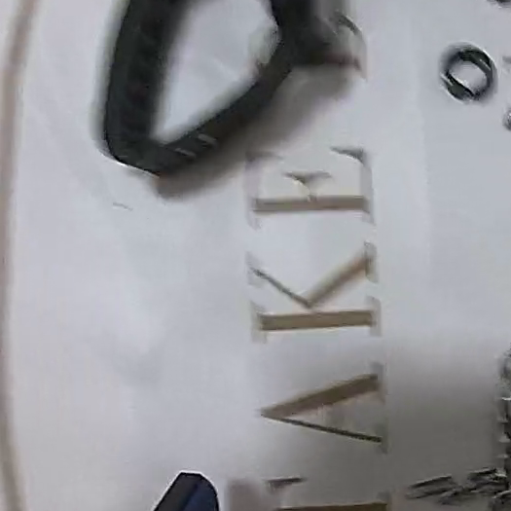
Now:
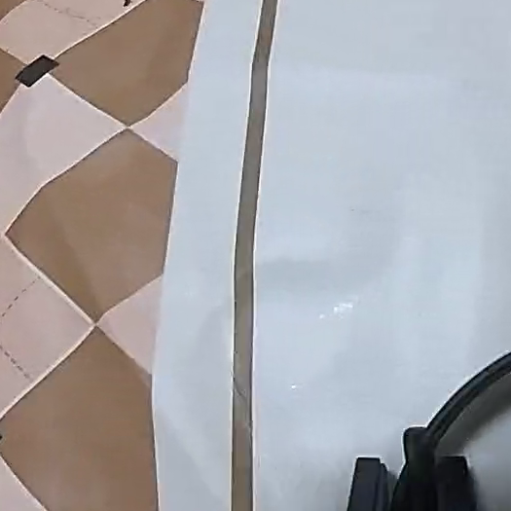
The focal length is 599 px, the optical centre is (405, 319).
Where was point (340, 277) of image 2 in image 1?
out of view
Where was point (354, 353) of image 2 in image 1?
out of view
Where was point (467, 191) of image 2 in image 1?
out of view
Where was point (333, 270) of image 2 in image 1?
out of view
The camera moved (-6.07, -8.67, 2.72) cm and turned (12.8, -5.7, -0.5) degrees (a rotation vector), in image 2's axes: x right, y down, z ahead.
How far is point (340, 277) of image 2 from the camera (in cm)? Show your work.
In image 1: out of view, so can't triangulate
Depth ≈ 14.2 cm
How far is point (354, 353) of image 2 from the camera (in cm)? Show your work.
In image 1: out of view, so can't triangulate
Depth ≈ 13.7 cm
